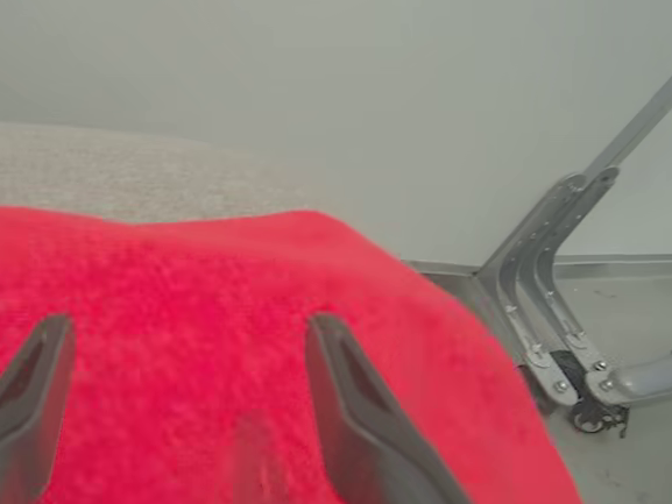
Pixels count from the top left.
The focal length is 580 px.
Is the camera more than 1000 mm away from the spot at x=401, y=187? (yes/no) No
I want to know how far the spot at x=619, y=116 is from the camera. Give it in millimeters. 765
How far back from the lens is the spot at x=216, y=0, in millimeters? 470
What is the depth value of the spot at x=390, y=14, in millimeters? 544
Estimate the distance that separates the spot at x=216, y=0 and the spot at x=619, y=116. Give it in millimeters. 507
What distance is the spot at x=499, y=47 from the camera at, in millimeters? 617
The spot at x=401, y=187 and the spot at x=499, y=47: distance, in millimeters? 177
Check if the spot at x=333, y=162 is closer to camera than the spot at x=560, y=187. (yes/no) Yes
